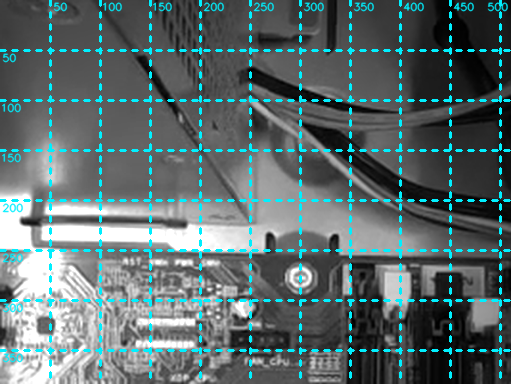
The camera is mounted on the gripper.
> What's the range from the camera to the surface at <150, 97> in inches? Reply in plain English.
It's about 4.0 inches away.
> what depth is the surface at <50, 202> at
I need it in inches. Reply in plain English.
7.4 inches, roughly.
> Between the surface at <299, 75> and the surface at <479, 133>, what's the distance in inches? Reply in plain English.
approx 2.1 inches
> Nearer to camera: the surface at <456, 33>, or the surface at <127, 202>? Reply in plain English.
That's the surface at <127, 202>.
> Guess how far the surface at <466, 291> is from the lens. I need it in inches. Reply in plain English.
Estimated at 7.4 inches.
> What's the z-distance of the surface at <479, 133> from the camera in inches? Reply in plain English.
Its depth is about 8.2 inches.
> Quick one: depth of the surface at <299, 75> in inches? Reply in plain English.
I'd say 8.6 inches.
